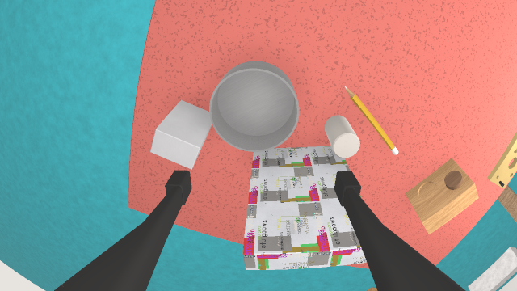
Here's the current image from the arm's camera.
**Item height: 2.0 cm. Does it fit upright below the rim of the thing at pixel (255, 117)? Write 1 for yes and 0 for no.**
1

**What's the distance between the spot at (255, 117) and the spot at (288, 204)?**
13.4 cm

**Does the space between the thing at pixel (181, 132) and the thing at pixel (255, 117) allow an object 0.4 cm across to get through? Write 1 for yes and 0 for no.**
1

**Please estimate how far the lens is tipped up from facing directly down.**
30°

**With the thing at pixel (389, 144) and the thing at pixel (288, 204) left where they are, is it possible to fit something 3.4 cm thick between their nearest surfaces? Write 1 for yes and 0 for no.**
1

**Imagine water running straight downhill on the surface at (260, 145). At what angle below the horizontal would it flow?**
88°

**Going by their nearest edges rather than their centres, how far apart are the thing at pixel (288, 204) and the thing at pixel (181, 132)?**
7.2 cm

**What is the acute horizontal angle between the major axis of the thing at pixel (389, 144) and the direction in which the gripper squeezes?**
44°

